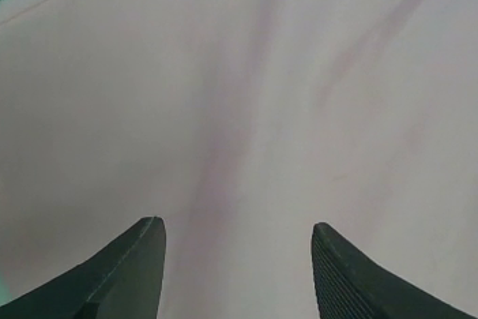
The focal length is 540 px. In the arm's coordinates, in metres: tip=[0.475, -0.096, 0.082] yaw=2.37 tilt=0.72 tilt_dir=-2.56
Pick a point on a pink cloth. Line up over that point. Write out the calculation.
Pink cloth: pixel (407, 40)
Spot straight below the gripper: (204, 183)
Offset right in the image ≈ 0.081 m
Offset up in the image ≈ 0.055 m
Image right, in the arm's axes = (cos(yaw), sin(yaw)) = (cos(2.37), sin(2.37)) = (-0.717, 0.697)
Image up, in the arm's axes = (-sin(yaw), cos(yaw)) = (-0.697, -0.717)
Move = offset right · image right + offset up · image up = 0.081 · (-0.717, 0.697) + 0.055 · (-0.697, -0.717) = (-0.096, 0.017) m
New position = tip + move = (0.475, -0.096) + (-0.096, 0.017) = (0.379, -0.079) m
Length of the move = √((-0.096)² + 0.017²) = 0.097 m
Lined up already (within 0.02 m)? 0.097 ≥ 0.02, so no
